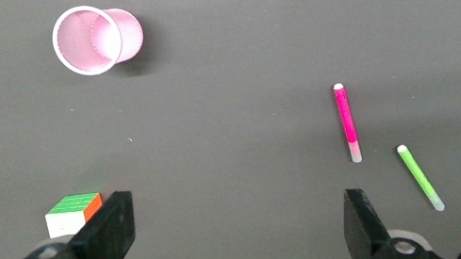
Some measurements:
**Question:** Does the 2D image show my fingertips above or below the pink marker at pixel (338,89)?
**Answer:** Below

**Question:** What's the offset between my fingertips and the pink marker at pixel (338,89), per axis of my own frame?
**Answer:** Right: 12.7 centimetres; up: 0.7 centimetres; forward: 40.6 centimetres

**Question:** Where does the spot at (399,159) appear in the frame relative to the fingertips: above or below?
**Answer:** Above

